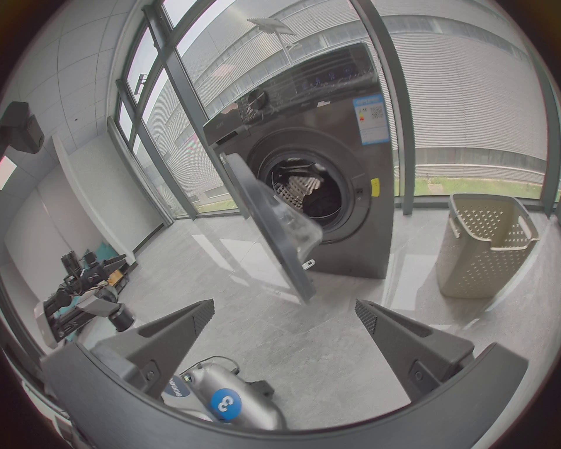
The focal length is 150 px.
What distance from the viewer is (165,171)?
1988mm

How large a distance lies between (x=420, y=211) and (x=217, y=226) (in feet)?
6.544

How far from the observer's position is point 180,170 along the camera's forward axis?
1.916 metres

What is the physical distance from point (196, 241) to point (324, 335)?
5.663ft

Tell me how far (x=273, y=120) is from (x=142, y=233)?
3918 millimetres

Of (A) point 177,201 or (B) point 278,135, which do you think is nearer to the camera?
(B) point 278,135

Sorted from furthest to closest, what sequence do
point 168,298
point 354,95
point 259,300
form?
point 168,298 → point 259,300 → point 354,95

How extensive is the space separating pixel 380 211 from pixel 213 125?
619 mm

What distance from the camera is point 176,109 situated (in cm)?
123.8

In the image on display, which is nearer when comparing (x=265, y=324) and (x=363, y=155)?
(x=363, y=155)

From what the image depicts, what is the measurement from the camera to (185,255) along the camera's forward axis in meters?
1.555

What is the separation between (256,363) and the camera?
1.677ft

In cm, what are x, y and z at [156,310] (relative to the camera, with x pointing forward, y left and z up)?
(98.5, 107.7, -74.7)

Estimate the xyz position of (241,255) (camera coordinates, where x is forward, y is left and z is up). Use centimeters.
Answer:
(116.9, 30.6, -24.2)

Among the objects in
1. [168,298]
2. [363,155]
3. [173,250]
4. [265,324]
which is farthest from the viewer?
[173,250]

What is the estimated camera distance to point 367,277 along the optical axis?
623mm

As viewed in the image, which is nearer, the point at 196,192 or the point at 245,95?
the point at 245,95

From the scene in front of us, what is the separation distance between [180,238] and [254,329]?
6.568 ft

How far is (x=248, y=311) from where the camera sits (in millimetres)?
747

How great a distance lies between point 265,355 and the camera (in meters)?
0.534

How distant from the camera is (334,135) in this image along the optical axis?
0.331m

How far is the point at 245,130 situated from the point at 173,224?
133.17 inches

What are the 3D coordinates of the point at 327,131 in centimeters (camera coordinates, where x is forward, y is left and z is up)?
(33.2, -11.5, 23.0)
